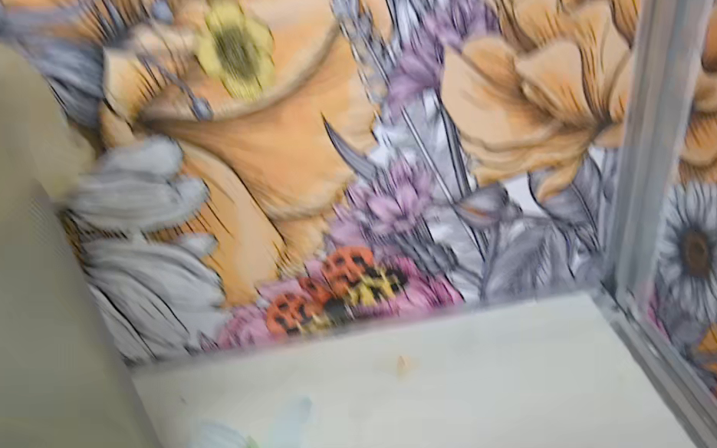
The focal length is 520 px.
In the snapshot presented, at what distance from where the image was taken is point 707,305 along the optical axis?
1.427ft

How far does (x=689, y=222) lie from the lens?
444mm

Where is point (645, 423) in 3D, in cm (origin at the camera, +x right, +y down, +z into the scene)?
(22.8, 14.7, 37.0)

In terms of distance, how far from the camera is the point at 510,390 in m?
0.424

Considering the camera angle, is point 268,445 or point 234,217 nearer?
point 268,445

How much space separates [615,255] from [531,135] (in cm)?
16.8

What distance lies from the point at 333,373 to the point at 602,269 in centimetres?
32.4

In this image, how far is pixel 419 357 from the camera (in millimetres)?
481

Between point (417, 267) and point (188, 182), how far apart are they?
0.234 m

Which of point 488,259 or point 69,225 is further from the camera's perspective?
point 488,259

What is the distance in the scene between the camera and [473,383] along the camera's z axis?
440 mm

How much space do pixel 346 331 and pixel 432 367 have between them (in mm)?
113

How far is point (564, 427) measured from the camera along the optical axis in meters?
0.381

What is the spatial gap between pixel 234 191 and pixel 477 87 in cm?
23.5

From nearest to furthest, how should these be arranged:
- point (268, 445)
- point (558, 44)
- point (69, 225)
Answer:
1. point (268, 445)
2. point (558, 44)
3. point (69, 225)

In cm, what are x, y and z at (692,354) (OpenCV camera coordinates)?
(33.1, 11.9, 46.6)

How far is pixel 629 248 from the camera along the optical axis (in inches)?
20.39

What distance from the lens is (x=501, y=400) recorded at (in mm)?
418

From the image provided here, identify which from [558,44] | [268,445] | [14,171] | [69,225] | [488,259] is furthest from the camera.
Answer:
[488,259]

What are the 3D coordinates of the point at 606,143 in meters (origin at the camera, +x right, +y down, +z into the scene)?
(0.245, -0.071, 0.499)

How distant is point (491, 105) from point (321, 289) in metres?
0.240

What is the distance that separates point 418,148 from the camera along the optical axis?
0.488m
